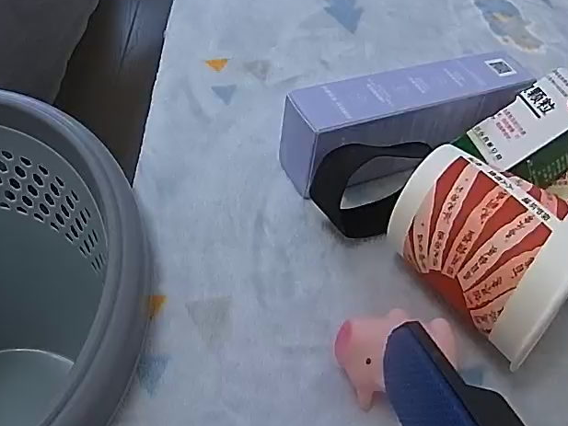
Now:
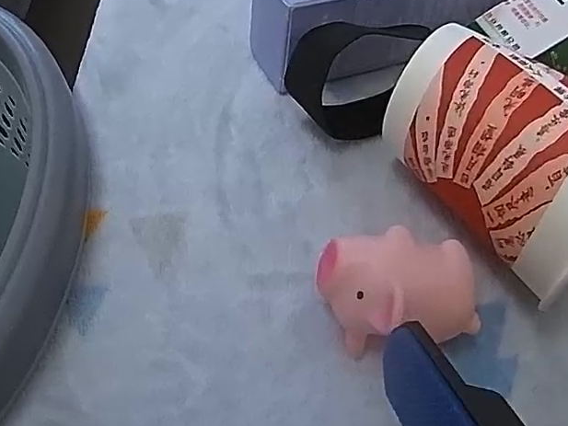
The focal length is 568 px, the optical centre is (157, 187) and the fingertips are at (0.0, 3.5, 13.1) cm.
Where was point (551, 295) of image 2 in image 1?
[518, 360]
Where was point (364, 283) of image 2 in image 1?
[371, 352]
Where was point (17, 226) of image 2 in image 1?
[102, 307]
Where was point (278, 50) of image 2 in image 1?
[305, 166]
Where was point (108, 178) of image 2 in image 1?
[166, 268]
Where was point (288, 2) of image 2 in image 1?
[315, 128]
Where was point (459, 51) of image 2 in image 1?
[449, 170]
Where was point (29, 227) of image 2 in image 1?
[112, 308]
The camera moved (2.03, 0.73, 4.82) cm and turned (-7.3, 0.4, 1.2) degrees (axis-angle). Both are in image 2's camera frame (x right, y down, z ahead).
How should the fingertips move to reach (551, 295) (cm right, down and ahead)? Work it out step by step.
Same point in image 1: (518, 360)
Lens distortion: too large to triangulate
Estimated depth ≈ 13.6 cm
Right of the camera ≈ 11.7 cm
Down from the camera ≈ 3.2 cm
Offset = (right, down, depth) − fingertips = (11.7, 3.2, 13.6) − (0.0, 3.5, 13.1) = (11.7, -0.3, 0.5) cm
Between the fingers? no
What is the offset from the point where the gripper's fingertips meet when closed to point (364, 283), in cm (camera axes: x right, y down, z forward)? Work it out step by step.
Same point in image 1: (371, 352)
Lens distortion: too large to triangulate
Estimated depth ≈ 14.4 cm
Right of the camera ≈ 5.6 cm
Down from the camera ≈ 2.6 cm
Offset = (right, down, depth) − fingertips = (5.6, 2.6, 14.4) − (0.0, 3.5, 13.1) = (5.6, -0.9, 1.3) cm
Between the fingers? no
